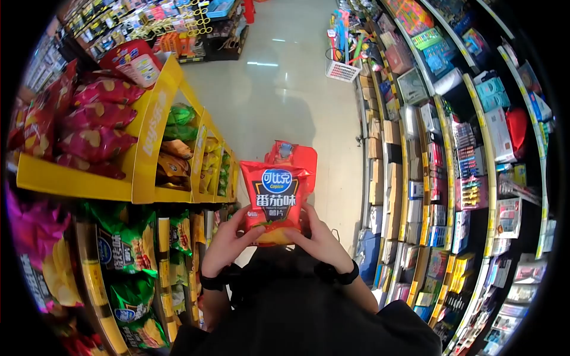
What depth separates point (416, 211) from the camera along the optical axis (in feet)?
3.203

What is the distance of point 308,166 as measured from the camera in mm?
1085

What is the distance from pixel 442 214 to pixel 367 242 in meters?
0.728

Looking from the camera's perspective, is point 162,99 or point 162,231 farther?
point 162,231

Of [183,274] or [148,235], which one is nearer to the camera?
[148,235]

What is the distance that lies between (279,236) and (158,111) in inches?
14.84

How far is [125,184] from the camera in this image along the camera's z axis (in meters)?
0.309

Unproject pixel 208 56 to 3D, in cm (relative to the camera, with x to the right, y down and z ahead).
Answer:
(-85.0, -134.1, 162.3)

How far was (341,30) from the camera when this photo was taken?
1438mm

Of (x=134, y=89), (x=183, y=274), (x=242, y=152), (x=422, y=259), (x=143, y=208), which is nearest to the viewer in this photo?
(x=134, y=89)

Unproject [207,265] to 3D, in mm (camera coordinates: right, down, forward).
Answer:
(-147, 177, 300)

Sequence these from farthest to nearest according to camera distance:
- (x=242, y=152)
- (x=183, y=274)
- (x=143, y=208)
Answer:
1. (x=242, y=152)
2. (x=183, y=274)
3. (x=143, y=208)

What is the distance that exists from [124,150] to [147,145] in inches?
3.49

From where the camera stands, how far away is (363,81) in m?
1.685

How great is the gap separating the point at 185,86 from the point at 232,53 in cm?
163.7

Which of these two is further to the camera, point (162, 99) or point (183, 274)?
point (183, 274)

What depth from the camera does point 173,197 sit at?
1.443ft

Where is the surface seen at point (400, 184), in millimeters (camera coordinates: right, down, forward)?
(917, 81, 1209)

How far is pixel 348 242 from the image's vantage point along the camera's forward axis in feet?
5.196

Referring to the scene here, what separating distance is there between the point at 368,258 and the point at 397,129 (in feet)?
3.714

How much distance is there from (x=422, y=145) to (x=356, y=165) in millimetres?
801

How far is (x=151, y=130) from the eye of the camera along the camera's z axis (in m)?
0.307

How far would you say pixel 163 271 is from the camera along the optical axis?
351mm
